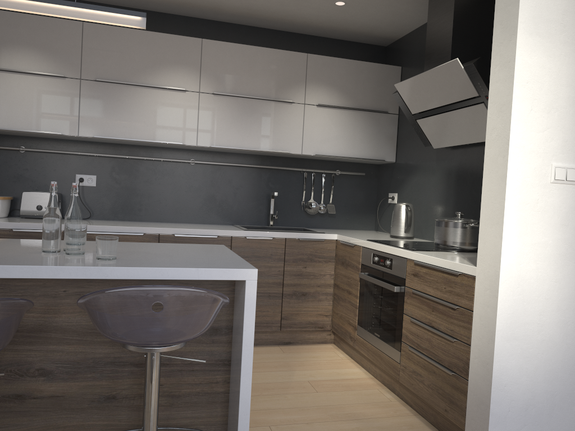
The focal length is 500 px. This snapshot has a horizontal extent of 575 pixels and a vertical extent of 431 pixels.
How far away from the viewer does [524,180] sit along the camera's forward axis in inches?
80.3

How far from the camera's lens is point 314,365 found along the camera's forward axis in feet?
10.9

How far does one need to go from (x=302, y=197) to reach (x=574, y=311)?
2.49 metres

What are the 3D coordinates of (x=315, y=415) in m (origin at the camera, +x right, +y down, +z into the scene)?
(0.15, 1.02, 2.55)

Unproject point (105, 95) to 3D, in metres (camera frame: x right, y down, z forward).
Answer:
(-1.29, -0.85, 3.53)

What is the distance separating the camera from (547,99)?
205 centimetres

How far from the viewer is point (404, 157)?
4.04m

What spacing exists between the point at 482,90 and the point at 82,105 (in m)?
2.61

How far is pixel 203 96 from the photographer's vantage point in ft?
12.2

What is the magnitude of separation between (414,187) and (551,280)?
6.01 ft

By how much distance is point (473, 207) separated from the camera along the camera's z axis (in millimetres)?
3157

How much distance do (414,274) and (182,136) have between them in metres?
2.00

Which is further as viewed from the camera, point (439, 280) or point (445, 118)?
point (445, 118)

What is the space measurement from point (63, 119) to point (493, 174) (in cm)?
283

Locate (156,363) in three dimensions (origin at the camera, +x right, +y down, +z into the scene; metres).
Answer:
(-0.42, 0.48, 1.60)

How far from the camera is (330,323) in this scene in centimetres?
378

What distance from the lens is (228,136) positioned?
378 centimetres

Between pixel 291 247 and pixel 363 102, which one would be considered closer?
pixel 291 247

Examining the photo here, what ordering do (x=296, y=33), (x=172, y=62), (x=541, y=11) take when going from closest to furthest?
(x=541, y=11) < (x=172, y=62) < (x=296, y=33)

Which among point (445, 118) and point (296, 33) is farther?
point (296, 33)

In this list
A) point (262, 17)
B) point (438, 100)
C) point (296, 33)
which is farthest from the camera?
point (296, 33)

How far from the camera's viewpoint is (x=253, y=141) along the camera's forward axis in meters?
3.83

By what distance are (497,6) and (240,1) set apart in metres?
2.03
